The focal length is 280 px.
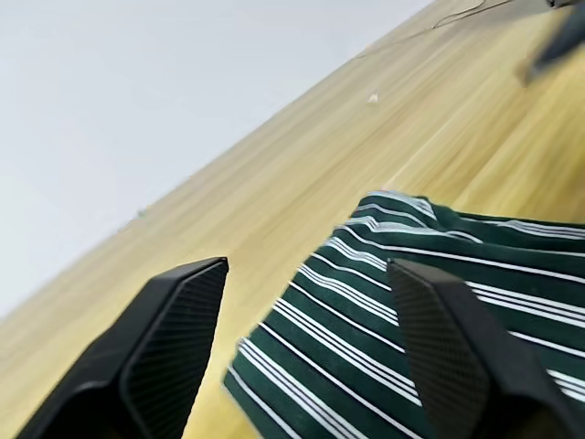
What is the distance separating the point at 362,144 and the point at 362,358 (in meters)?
0.329

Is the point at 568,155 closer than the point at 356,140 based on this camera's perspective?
Yes

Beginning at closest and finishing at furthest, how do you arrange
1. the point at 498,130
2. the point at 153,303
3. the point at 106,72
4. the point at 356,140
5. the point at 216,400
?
the point at 153,303
the point at 216,400
the point at 498,130
the point at 356,140
the point at 106,72

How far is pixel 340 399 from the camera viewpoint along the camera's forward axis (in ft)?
0.531

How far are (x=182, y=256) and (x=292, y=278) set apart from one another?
222 millimetres

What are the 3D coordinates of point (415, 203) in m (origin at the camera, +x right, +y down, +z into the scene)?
(0.108, -0.031, 0.253)

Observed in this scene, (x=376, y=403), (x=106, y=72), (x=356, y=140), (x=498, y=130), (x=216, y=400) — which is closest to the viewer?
(x=376, y=403)

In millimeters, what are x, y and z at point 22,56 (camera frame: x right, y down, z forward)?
(-495, -327, 482)

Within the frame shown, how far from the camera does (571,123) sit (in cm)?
25.4

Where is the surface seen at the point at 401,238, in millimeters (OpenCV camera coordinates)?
(88, 0, 232)

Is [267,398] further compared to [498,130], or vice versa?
[498,130]

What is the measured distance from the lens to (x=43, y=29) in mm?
489

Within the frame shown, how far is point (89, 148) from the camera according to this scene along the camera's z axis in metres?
0.579

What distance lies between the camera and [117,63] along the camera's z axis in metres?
0.567

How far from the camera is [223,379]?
0.681 ft

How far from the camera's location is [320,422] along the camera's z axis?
157 mm

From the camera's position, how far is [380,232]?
9.70 inches

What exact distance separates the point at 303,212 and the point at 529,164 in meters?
0.222

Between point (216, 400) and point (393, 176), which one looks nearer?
point (216, 400)

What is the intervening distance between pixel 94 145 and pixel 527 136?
72.8cm

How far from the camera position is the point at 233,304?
0.885 feet

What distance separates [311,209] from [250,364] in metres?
0.194

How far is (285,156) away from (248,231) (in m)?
0.215
